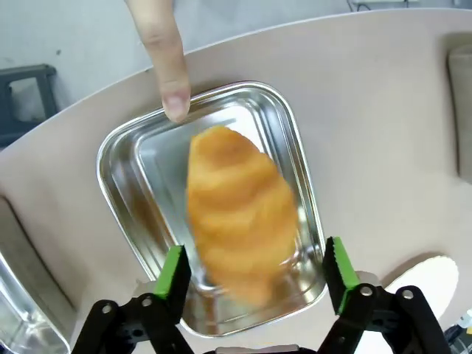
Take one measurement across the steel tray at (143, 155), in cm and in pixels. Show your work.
Real size ≈ 12.8 cm
Edges: (129, 243), (310, 182)
Size in the image = √((310 − 129)² + (243 − 182)²) = 191 px
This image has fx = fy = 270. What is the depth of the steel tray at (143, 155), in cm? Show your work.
Depth = focal length × real size / size in the image = 270 × 12.8 / 191 = 18.1 cm
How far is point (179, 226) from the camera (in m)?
0.225
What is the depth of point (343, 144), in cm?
22.5
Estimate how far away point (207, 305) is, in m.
0.230
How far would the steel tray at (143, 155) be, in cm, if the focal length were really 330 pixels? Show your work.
Depth = focal length × real size / size in the image = 330 × 12.8 / 191 = 22.1 cm
